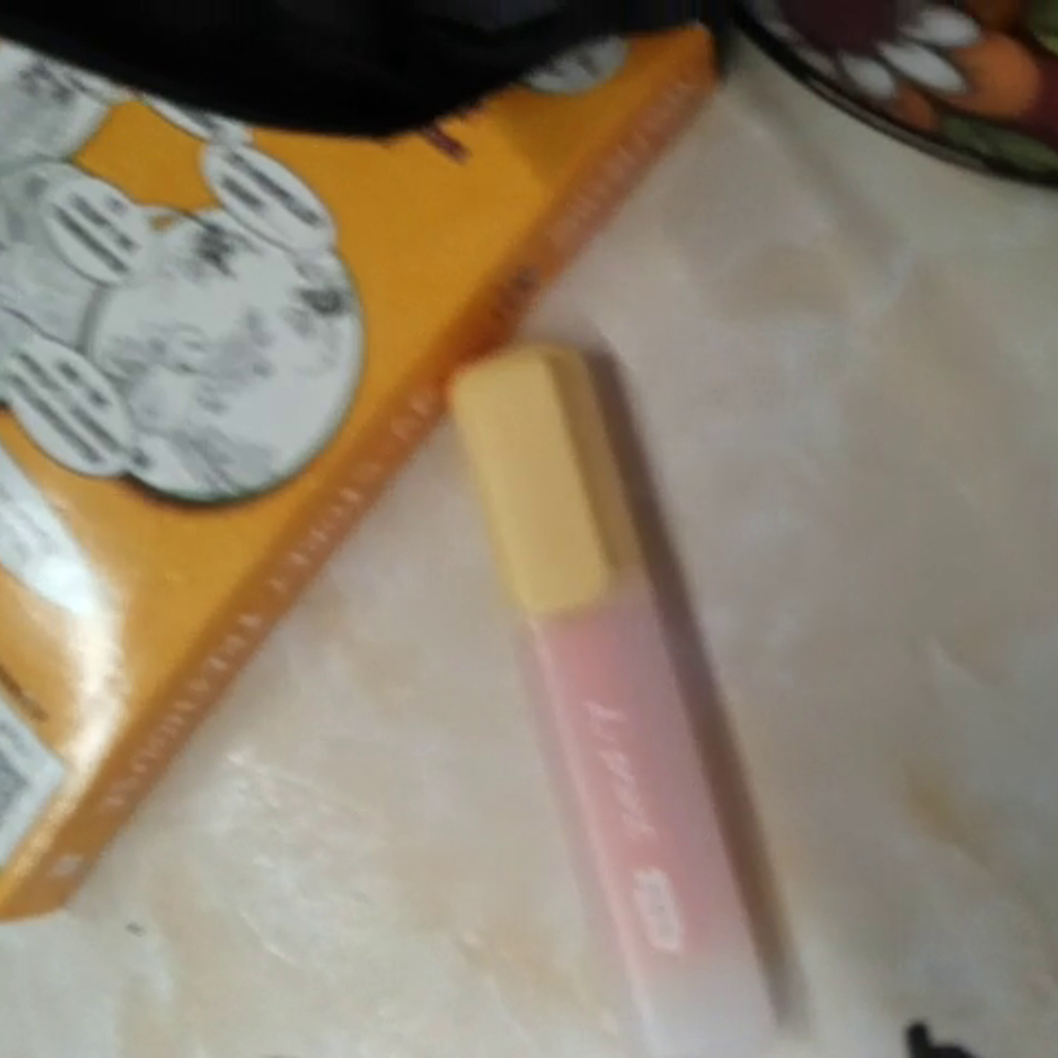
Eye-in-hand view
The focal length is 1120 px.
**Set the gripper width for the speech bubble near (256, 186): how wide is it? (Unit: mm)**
12 millimeters

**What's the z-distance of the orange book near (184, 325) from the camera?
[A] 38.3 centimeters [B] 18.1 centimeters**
[B]

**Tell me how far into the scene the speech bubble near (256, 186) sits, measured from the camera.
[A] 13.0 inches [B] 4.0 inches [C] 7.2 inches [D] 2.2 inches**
[C]

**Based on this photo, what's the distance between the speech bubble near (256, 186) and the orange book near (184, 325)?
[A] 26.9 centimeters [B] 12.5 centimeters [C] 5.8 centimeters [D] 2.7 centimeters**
[D]

